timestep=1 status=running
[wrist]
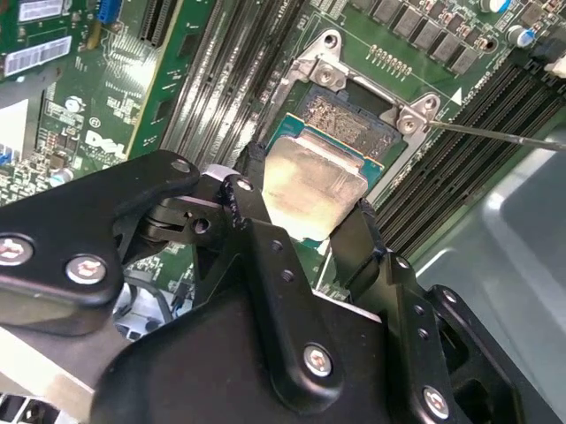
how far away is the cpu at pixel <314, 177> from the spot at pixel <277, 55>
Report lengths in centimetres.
roughly 5.8 centimeters
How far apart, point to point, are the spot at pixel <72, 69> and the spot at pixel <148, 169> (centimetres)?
About 10.2 centimeters apart.
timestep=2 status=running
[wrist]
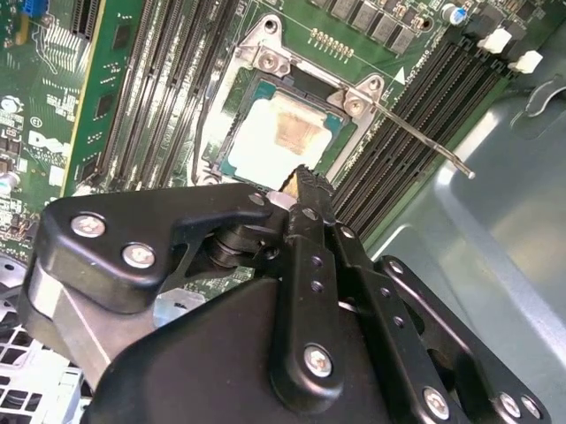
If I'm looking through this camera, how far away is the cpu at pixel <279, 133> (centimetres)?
The depth is 17.2 centimeters.
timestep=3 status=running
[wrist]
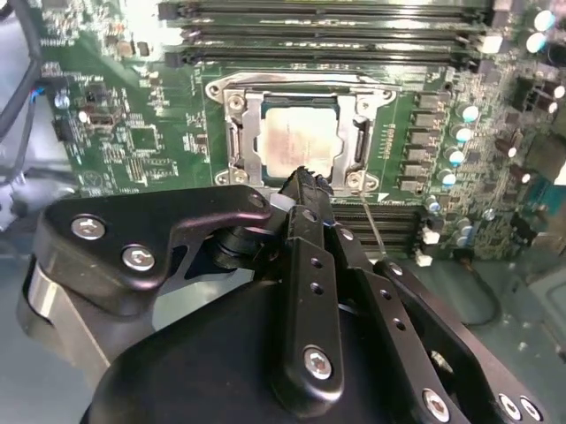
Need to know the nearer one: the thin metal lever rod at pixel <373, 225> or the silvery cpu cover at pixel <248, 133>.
The silvery cpu cover, it seems.
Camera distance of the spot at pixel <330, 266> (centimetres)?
9.3 centimeters.
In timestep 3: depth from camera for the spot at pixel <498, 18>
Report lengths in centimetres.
It's about 15.2 centimeters away.
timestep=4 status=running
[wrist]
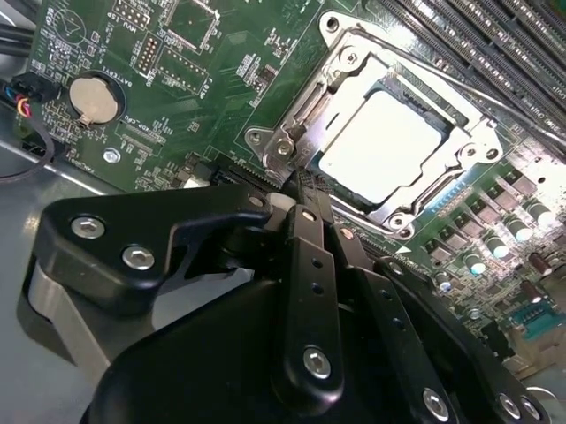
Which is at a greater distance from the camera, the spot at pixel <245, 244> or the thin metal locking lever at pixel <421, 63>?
The thin metal locking lever at pixel <421, 63> is the farther one.
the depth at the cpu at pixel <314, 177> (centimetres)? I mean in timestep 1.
Somewhere near 13.9 centimeters.
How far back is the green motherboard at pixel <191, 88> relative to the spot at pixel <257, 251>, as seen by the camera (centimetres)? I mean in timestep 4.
About 3.9 centimeters.
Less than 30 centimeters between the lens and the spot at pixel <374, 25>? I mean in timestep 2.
yes
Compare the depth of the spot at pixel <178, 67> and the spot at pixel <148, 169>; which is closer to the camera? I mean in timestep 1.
The spot at pixel <148, 169> is in front.
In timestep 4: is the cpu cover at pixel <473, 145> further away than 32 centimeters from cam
no
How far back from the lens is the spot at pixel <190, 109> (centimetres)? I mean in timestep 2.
16.8 centimeters from the camera.
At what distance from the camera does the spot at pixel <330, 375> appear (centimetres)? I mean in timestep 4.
Depth: 6.1 centimeters.
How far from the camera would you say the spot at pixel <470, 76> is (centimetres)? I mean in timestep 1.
It's 15.8 centimeters away.
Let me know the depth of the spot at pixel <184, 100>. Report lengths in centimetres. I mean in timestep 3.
Maybe 19.5 centimeters.
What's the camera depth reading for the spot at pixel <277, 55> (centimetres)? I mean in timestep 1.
Its depth is about 15.3 centimeters.
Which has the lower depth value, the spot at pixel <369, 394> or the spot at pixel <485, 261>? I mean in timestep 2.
Should be the spot at pixel <369, 394>.
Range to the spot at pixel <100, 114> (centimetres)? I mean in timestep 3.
Around 18.9 centimeters.
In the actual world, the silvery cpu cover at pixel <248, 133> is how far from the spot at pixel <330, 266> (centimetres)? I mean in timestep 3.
roughly 12.3 centimeters
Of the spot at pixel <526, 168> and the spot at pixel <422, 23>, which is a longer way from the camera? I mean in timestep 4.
Looks like the spot at pixel <526, 168>.
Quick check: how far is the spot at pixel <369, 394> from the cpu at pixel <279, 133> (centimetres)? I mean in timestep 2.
Best guess: 12.8 centimeters.
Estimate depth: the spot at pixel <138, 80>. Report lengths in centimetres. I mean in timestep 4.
Depth: 14.8 centimeters.
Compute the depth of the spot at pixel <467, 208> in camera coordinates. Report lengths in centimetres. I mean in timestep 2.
Somewhere near 17.8 centimeters.
